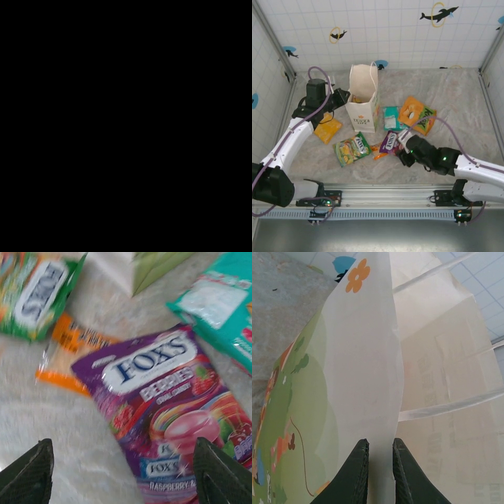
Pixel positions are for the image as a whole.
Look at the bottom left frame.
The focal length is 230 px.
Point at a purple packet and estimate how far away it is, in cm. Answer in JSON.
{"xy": [175, 402], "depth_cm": 19.8}
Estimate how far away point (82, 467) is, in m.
0.213
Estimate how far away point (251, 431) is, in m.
0.208
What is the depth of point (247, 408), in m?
0.232
